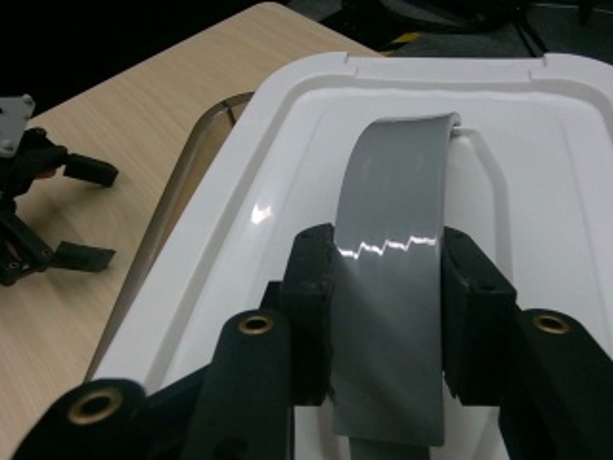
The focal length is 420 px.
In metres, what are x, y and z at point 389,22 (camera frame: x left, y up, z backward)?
(-0.345, 0.858, -1.687)

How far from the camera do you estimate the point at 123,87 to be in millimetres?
507

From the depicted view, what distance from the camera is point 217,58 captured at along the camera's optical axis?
1.704ft

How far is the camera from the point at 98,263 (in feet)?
1.110

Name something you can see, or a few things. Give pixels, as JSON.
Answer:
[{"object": "grey handle", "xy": [393, 230]}]

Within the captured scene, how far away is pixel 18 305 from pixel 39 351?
5.0 cm

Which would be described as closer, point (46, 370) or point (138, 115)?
point (46, 370)

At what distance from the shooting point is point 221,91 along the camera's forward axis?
0.481 metres

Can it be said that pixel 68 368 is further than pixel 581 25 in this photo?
No

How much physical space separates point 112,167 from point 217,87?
0.156m

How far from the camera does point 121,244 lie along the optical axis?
0.370 meters

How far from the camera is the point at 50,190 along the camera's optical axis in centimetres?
42.0

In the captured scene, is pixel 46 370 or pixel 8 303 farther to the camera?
pixel 8 303

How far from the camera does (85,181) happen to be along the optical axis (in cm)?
39.9

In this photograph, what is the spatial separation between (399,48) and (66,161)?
146.9cm

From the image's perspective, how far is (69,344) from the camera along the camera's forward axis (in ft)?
1.061

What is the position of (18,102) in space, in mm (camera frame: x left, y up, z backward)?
(197, 88, -303)

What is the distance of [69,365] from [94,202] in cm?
15.4
